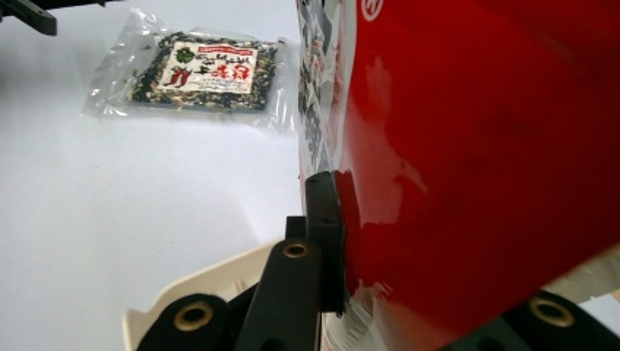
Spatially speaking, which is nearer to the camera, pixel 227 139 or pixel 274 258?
pixel 274 258

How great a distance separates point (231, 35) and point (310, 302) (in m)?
0.497

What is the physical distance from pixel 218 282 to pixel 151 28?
0.417 meters

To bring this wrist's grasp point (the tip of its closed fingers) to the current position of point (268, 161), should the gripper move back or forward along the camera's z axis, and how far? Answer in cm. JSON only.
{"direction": "forward", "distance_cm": 25.6}

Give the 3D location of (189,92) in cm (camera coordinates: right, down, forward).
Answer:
(-15.5, -10.6, 40.8)

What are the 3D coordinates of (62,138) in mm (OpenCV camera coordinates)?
(-290, -44, 369)

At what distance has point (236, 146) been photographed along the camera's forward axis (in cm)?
37.7

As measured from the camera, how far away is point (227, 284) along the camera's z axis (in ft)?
0.870

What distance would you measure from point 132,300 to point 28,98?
0.318 meters

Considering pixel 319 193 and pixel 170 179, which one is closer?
pixel 319 193

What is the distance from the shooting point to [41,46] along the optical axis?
18.15 inches

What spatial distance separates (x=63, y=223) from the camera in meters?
0.309

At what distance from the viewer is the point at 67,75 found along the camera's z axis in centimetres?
43.0

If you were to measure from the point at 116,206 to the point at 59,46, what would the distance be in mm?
314

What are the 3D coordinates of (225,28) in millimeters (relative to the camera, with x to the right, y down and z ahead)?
(-137, -240, 516)

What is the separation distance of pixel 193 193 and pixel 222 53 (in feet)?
0.739

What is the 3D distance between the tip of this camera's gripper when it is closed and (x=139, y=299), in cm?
24.6

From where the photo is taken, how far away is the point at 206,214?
325 mm

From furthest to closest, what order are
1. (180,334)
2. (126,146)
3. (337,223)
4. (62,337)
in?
1. (126,146)
2. (62,337)
3. (337,223)
4. (180,334)

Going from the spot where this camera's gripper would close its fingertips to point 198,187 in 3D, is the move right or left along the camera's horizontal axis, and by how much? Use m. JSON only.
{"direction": "left", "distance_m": 0.129}

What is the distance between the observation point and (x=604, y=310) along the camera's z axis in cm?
29.6

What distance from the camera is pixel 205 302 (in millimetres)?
63

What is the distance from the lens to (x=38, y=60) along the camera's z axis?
1.455 feet

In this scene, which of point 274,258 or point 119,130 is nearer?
point 274,258

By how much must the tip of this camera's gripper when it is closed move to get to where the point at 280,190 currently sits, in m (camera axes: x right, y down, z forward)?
(-0.041, 0.010, 0.235)

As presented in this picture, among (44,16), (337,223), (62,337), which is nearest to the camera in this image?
(337,223)

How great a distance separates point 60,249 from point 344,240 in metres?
0.324
